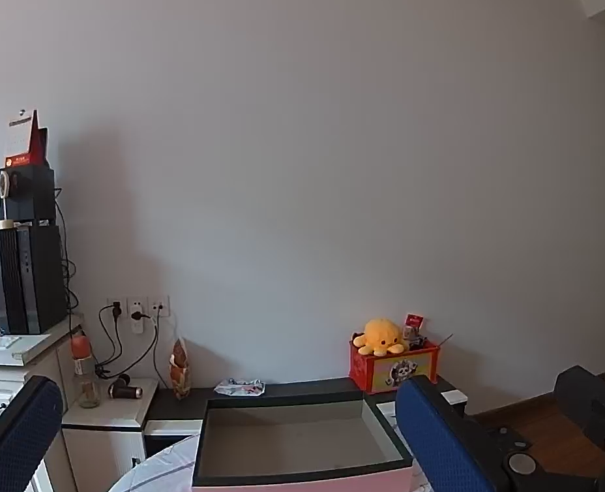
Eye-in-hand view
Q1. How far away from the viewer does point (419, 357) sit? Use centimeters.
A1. That's 149.9 centimeters.

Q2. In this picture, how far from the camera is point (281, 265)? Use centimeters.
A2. 160.0 centimeters.

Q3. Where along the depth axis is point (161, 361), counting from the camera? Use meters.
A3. Depth: 1.505 meters.

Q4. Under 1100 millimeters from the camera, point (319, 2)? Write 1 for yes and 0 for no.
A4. 0

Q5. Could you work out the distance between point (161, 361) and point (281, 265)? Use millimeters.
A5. Best guess: 623 millimeters.

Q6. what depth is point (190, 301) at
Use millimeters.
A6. Its depth is about 1531 millimeters.

